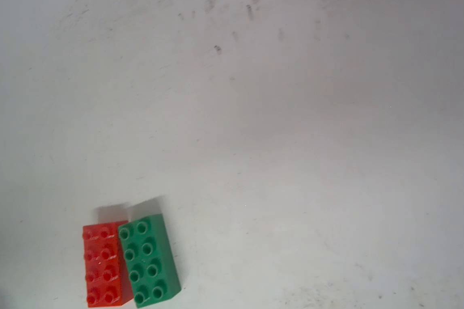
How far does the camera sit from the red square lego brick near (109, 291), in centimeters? 22.0 centimeters.
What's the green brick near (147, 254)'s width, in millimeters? 37 millimeters.
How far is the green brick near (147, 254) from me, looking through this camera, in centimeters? 21.2 centimeters.
